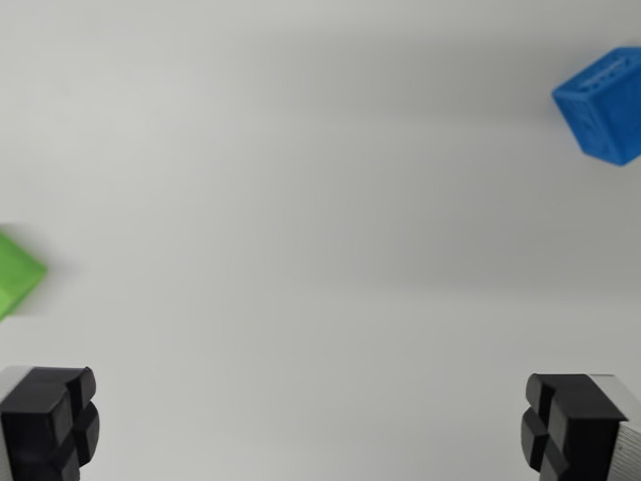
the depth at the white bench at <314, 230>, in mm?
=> The z-distance from the camera to the white bench at <314, 230> is 414 mm.
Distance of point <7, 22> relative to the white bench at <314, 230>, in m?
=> A straight line from the white bench at <314, 230> to point <7, 22> would be 0.251 m long.
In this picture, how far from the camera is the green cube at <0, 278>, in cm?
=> The distance between the lens and the green cube at <0, 278> is 37.2 cm.
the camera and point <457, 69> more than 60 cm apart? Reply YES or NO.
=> NO
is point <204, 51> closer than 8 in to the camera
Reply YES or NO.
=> NO
